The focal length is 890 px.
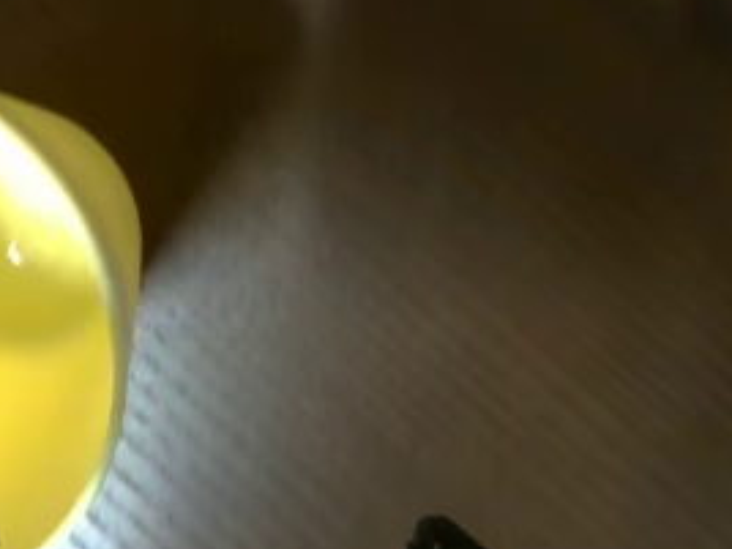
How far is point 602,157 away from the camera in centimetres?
19.7

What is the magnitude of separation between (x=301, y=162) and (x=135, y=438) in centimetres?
7.4

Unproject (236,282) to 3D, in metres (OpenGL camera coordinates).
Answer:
(-0.029, -0.002, -0.194)

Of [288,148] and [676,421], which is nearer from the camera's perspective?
[288,148]

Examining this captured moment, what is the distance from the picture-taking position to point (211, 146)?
0.613 feet

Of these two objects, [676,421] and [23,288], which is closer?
[23,288]

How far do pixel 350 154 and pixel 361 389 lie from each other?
0.172ft

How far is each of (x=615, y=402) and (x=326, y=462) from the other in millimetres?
64

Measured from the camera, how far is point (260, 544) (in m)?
0.209

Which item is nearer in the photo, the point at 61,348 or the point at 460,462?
the point at 61,348

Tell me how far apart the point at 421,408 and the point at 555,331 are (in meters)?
0.033

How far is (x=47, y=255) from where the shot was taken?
184 millimetres

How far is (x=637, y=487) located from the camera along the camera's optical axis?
21.4cm

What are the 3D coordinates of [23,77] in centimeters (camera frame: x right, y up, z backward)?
(-7.3, 4.2, -17.9)

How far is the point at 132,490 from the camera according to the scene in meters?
0.202

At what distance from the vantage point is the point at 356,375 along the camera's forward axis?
20.2 centimetres

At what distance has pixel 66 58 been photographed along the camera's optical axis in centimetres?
17.9

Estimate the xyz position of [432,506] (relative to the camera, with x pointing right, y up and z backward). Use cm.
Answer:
(1.4, -5.3, -21.1)

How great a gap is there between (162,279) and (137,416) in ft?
0.108

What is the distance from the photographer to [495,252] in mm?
199

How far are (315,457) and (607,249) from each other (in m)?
0.077
